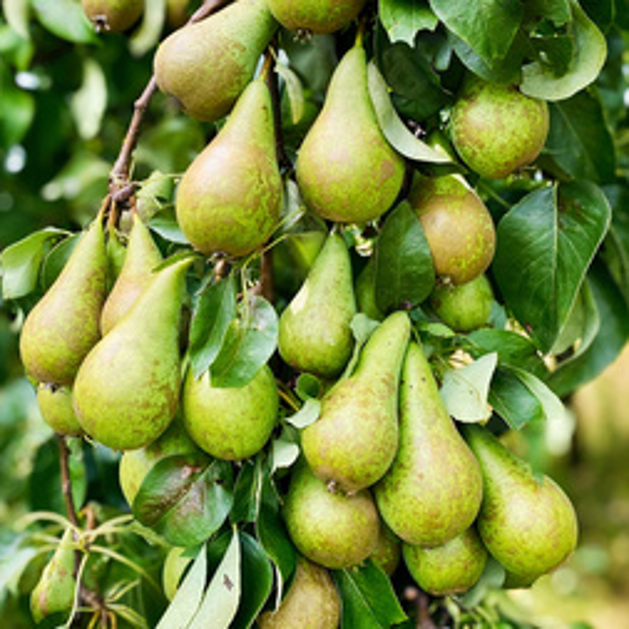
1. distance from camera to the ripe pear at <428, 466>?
That's 0.703 metres.
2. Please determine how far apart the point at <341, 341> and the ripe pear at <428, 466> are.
roughly 0.081 metres
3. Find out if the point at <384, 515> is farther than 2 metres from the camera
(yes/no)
No.
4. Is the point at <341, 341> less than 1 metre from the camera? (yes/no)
Yes.
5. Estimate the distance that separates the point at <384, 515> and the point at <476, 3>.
About 0.262 metres apart.
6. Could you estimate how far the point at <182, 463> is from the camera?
Close to 0.733 metres.
